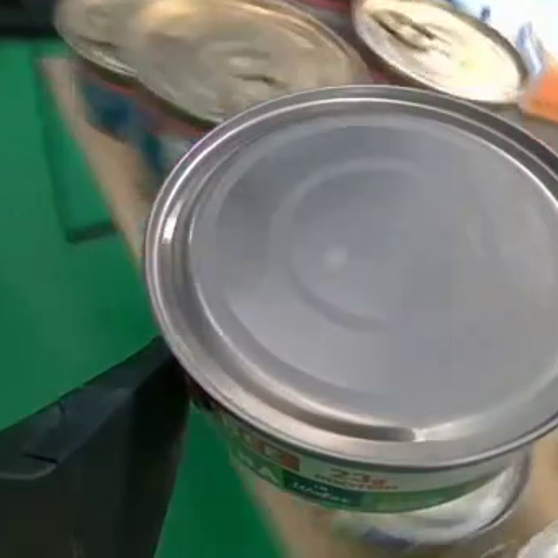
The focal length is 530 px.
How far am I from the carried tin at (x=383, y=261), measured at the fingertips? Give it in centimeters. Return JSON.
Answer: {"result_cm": 2.8}
